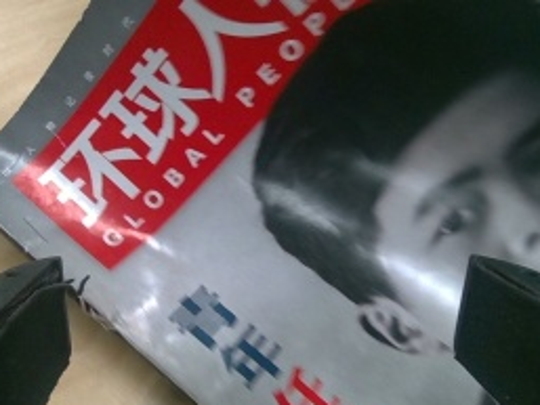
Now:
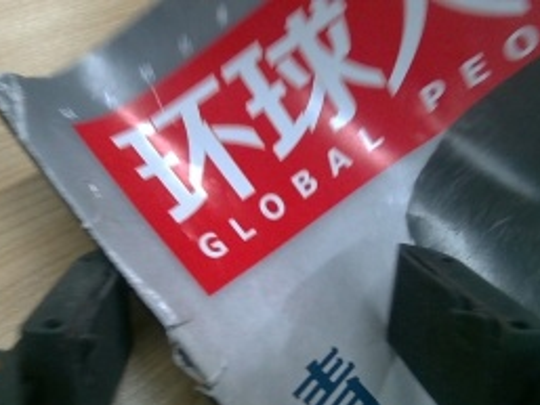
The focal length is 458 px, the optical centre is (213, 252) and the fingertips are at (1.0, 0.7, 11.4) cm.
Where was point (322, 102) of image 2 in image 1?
[173, 118]
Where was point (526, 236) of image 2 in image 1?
[345, 179]
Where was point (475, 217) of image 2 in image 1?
[304, 174]
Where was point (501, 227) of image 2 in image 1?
[324, 177]
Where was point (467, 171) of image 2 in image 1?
[288, 143]
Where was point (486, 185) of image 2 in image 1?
[306, 150]
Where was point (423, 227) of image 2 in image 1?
[265, 190]
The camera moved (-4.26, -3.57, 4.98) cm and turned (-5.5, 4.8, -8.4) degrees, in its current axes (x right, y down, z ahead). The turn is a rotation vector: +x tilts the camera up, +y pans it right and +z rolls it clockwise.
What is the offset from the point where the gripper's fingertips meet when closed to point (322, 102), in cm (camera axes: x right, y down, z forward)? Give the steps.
In image 1: (173, 118)
Lens distortion: small
Corrected for the turn = (173, 118) rotated by (5.5, -4.8, 8.4) degrees = (156, 60)
Disparity in x = 156 - 322 = -166 px
Pixels from centre = 156 - 213 = -57 px
Depth = (focal length · move right - pixels from centre · move ahead) / disparity = (458 · (-4.26) - (-57) · 4.98) / (-166) = (-1951.08 - (-283.86)) / (-166) = -1667.22 / (-166) = 10.0 cm
Right of the camera = (x - centre x) · depth / focal length = (322 - 213) · 10.0 / 458 = 2.4 cm
Down from the camera = (y - centre y) · depth / focal length = (102 - 252) · 10.0 / 458 = -3.3 cm
From the fingertips = (right, down, depth) - fingertips = (2.4, -3.3, 10.0) - (1.0, 0.7, 11.4) = (1.4, -4.0, -1.4) cm
Would the fingertips close on that exact spot? no
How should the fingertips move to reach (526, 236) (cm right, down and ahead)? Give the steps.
In image 1: (345, 179)
Lens distortion: small
Corrected for the turn = (345, 179) rotated by (5.5, -4.8, 8.4) degrees = (319, 153)
Disparity in x = 319 - 526 = -207 px
Pixels from centre = 319 - 213 = 106 px
Depth = (focal length · move right - pixels from centre · move ahead) / disparity = (458 · (-4.26) - 106 · 4.98) / (-207) = (-1951.08 - 527.88) / (-207) = -2478.96 / (-207) = 12.0 cm
Right of the camera = (x - centre x) · depth / focal length = (526 - 213) · 12.0 / 458 = 8.2 cm
Down from the camera = (y - centre y) · depth / focal length = (236 - 252) · 12.0 / 458 = -0.4 cm
From the fingertips = (right, down, depth) - fingertips = (8.2, -0.4, 12.0) - (1.0, 0.7, 11.4) = (7.2, -1.1, 0.6) cm
Would the fingertips close on that exact spot? no
